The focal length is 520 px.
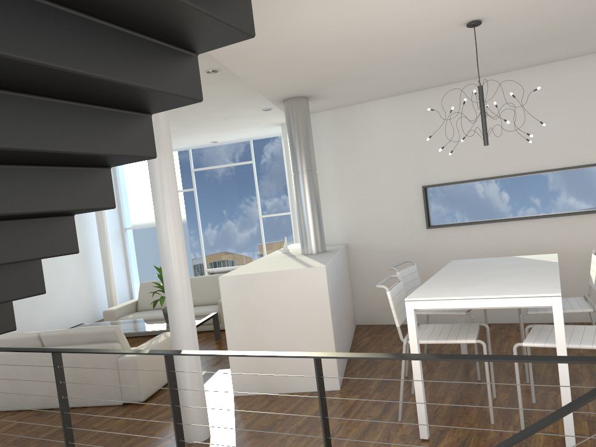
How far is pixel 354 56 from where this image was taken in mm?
3423

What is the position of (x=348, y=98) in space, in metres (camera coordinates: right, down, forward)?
(0.47, -1.27, 4.72)

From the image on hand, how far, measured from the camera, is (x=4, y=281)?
2161 millimetres

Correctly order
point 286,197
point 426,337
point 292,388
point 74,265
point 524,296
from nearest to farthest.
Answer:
point 524,296 < point 426,337 < point 292,388 < point 74,265 < point 286,197

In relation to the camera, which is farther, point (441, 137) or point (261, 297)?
point (441, 137)

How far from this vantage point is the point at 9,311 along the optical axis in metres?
2.42

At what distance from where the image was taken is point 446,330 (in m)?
2.95

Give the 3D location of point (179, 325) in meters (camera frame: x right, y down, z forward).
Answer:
(-0.66, 0.49, 2.88)

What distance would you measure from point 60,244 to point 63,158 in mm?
562

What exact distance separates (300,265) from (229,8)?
7.38ft

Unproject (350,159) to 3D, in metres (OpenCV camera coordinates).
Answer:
(0.53, -0.77, 5.15)

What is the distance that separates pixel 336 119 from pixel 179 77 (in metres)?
3.57

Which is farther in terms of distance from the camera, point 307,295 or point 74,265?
point 74,265

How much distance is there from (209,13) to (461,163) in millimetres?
3626

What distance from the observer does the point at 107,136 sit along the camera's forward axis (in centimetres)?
176

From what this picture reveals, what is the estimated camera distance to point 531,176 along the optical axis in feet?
14.9

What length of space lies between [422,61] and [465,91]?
1.03 m

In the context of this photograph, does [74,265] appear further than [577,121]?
Yes

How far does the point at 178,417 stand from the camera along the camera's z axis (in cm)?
218

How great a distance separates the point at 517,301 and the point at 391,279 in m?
2.74

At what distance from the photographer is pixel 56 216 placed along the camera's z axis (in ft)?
6.95

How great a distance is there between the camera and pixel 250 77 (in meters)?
3.63

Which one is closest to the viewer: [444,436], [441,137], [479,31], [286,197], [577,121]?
[444,436]
